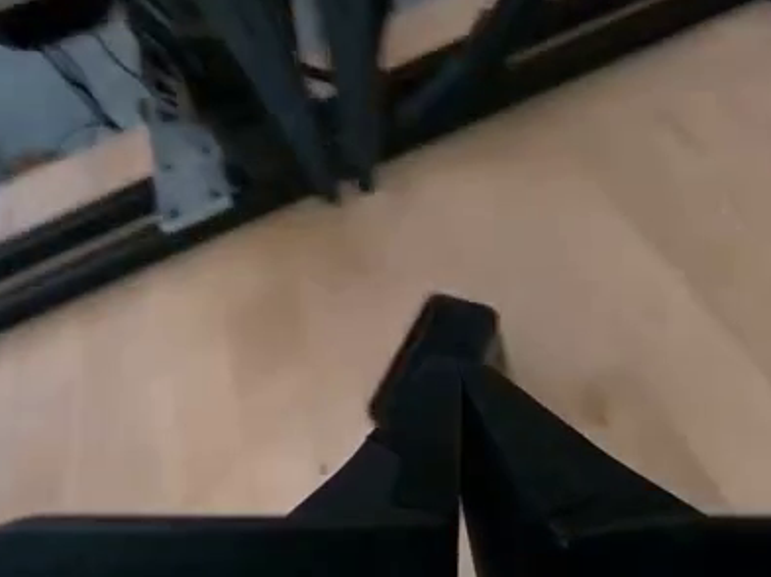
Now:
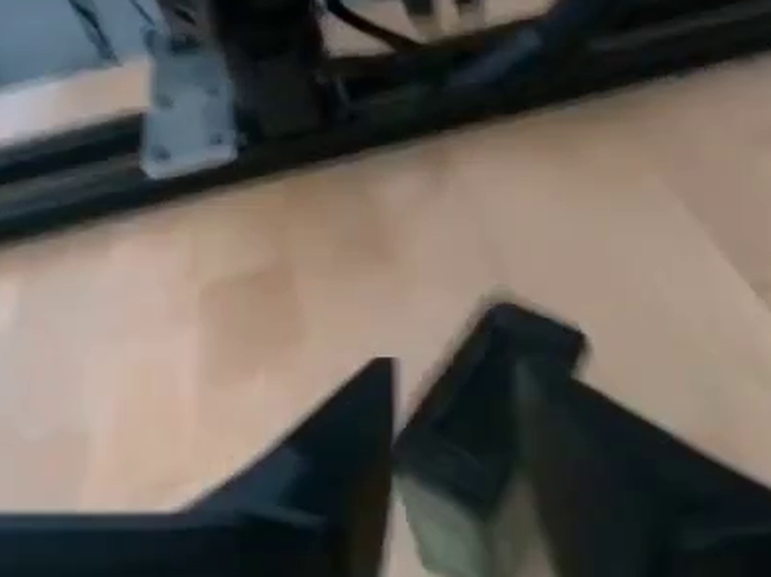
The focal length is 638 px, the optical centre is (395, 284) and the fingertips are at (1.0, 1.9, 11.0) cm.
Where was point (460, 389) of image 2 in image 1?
[412, 357]
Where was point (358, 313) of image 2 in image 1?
[346, 316]
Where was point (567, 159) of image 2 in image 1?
[502, 164]
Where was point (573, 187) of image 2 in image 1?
[508, 186]
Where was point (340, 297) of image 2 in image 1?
[332, 306]
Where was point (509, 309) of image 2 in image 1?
[442, 297]
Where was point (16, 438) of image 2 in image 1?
[106, 454]
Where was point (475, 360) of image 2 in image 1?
[421, 336]
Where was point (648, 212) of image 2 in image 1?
[569, 200]
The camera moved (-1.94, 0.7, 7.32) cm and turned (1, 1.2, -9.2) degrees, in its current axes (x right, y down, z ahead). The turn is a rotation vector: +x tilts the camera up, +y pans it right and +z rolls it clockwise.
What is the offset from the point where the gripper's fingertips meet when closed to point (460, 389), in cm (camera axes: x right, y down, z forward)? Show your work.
Match in image 1: (412, 357)
Lens distortion: small
With the camera's turn undone = (412, 357) rotated by (-1, -1.2, 9.2) degrees = (386, 369)
Disparity in x = 386 - 460 = -74 px
Pixels from centre = 386 - 395 = -9 px
Depth = (focal length × move right - pixels from centre × move ahead) / disparity = (638 × (-1.94) - (-9) × 7.32) / (-74) = (-1237.72 - (-65.88)) / (-74) = -1171.84 / (-74) = 15.8 cm
Right of the camera = (x - centre x) × depth / focal length = (460 - 395) × 15.8 / 638 = 1.6 cm
Down from the camera = (y - centre y) × depth / focal length = (389 - 284) × 15.8 / 638 = 2.6 cm
Offset = (right, down, depth) - fingertips = (1.6, 2.6, 15.8) - (1.0, 1.9, 11.0) = (0.6, 0.7, 4.8) cm
Would closing now pinch that exact spot? no
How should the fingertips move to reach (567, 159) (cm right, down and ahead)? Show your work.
Match in image 1: (502, 164)
Lens distortion: small
With the camera's turn undone = (502, 164) rotated by (-1, -1.2, 9.2) degrees = (505, 193)
Disparity in x = 505 - 567 = -62 px
Pixels from centre = 505 - 395 = 110 px
Depth = (focal length × move right - pixels from centre × move ahead) / disparity = (638 × (-1.94) - 110 × 7.32) / (-62) = (-1237.72 - 805.2) / (-62) = -2042.92 / (-62) = 33.0 cm
Right of the camera = (x - centre x) × depth / focal length = (567 - 395) × 33.0 / 638 = 8.9 cm
Down from the camera = (y - centre y) × depth / focal length = (159 - 284) × 33.0 / 638 = -6.5 cm
Offset = (right, down, depth) - fingertips = (8.9, -6.5, 33.0) - (1.0, 1.9, 11.0) = (7.9, -8.4, 22.0) cm
Would closing now pinch that exact spot? no
